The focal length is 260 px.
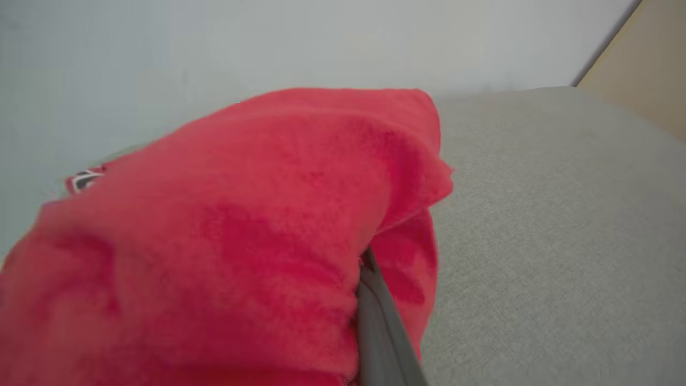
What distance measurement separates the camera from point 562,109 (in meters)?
0.362

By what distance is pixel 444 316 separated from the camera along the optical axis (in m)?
0.158

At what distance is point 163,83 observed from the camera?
1.087ft

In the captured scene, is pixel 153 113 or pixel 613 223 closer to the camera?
pixel 613 223

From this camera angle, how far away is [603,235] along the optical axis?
208mm

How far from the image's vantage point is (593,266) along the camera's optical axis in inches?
7.44

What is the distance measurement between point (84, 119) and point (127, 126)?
4.7cm

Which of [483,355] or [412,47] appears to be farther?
[412,47]

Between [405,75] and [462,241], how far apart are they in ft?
1.296

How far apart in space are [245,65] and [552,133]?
40.7 centimetres

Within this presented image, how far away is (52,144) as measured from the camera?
325mm

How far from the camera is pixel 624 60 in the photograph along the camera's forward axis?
2.049ft

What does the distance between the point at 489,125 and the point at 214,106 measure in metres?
0.374

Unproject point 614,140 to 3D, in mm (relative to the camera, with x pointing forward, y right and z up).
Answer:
(311, 347, 95)

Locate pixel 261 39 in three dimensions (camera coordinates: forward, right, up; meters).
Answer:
(0.340, -0.106, 0.233)

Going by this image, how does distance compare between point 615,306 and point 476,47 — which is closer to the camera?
point 615,306

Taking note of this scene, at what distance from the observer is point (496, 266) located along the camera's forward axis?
0.593ft

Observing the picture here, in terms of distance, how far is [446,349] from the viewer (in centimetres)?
14.7

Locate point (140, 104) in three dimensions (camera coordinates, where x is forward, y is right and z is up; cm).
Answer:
(33.7, -26.8, 14.7)

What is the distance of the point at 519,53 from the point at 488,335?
0.643 meters

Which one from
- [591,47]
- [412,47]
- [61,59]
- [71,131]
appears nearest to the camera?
[61,59]

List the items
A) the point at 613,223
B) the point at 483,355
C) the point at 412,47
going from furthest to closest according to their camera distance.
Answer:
the point at 412,47, the point at 613,223, the point at 483,355

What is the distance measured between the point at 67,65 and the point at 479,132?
472 millimetres
